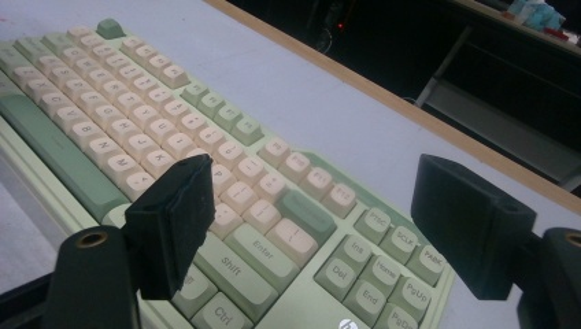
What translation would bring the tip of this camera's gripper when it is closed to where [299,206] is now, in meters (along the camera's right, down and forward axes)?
(-0.001, 0.022, 0.070)

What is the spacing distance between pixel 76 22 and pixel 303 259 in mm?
369

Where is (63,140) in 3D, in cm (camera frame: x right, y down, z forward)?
(-13.4, -1.5, 17.6)

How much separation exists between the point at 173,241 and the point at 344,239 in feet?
0.42

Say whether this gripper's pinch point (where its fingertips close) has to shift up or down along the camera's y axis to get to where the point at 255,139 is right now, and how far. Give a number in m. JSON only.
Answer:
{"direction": "up", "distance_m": 0.023}

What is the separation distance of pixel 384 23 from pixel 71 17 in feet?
5.05

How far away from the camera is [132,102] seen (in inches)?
8.32

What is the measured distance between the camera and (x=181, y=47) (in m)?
0.36

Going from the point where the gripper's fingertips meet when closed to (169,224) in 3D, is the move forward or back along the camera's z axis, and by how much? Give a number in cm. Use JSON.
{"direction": "back", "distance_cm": 4.4}

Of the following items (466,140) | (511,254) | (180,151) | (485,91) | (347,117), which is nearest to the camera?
(511,254)

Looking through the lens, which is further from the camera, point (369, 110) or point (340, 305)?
point (369, 110)

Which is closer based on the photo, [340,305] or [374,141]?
[340,305]

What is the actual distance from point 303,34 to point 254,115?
62.98 inches

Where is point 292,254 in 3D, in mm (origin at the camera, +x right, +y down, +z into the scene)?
(3, 49, 162)

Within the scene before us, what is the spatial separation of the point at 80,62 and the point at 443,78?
1596 millimetres

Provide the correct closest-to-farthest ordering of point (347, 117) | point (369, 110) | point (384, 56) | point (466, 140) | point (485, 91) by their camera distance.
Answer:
point (347, 117) < point (369, 110) < point (466, 140) < point (485, 91) < point (384, 56)

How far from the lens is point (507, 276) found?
69 mm

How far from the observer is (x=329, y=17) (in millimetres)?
1734

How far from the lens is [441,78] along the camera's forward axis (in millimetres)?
1475

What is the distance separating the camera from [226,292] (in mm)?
142

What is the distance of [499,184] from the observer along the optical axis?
1.069ft

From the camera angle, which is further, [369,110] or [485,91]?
[485,91]

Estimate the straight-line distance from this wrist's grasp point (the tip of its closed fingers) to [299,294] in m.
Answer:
0.08

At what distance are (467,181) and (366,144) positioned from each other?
241 millimetres

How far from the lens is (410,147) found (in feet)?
1.09

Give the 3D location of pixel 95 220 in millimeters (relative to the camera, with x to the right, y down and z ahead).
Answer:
(-101, 29, 155)

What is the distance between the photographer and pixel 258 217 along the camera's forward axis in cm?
17.1
